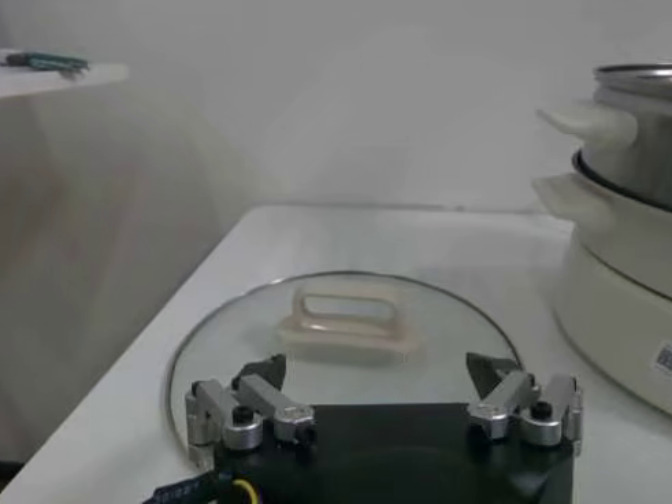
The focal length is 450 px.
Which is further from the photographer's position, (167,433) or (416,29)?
(416,29)

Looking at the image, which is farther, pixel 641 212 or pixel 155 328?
pixel 155 328

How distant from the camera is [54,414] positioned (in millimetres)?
998

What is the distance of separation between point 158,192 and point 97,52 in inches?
8.42

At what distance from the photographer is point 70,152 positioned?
28.79 inches

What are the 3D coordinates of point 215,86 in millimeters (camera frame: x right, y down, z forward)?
(-173, -238, 657)

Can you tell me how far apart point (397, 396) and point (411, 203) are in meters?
0.402

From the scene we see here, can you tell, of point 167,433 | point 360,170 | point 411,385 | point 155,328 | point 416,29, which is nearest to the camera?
point 167,433

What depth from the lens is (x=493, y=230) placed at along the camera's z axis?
1.971 feet

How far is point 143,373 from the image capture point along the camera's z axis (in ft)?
1.196

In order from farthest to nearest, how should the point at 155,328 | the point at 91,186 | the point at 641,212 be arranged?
the point at 91,186, the point at 155,328, the point at 641,212

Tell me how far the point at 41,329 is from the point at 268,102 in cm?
65.2

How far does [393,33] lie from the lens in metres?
0.594

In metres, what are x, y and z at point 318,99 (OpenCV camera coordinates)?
(-0.025, -0.217, 0.643)

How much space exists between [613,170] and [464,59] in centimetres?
35.1

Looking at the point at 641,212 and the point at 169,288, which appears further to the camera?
the point at 169,288

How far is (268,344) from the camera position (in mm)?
385

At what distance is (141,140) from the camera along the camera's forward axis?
2.315 ft

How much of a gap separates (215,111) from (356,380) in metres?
0.486

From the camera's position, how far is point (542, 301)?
0.442m

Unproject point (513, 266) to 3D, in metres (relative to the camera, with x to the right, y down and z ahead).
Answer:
(0.206, 0.017, 0.510)

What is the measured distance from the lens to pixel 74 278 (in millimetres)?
834

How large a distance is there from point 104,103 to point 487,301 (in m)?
0.621
